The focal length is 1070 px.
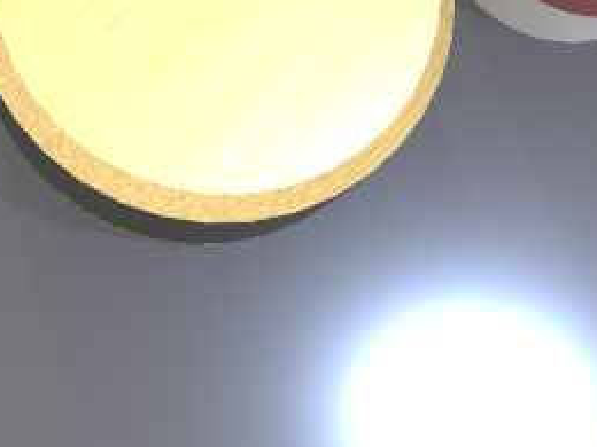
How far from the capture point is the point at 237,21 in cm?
17.9

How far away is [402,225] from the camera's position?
217 millimetres

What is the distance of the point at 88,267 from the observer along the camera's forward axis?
0.20 meters

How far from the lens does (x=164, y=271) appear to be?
0.20m
